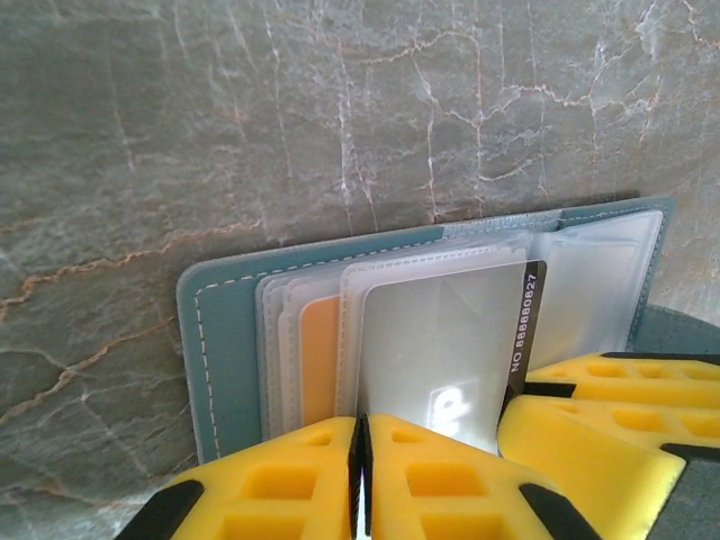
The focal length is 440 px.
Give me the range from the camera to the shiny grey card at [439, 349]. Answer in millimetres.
99 millimeters.
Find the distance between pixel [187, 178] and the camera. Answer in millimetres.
71 millimeters.
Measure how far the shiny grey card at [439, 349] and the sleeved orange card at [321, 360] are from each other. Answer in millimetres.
29 millimeters.
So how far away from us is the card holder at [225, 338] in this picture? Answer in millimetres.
79 millimeters.
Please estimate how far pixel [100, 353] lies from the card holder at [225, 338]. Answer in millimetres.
20 millimeters.
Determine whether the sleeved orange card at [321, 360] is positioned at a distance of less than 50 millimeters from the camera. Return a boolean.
False
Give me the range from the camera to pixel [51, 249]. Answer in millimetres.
64 millimeters.
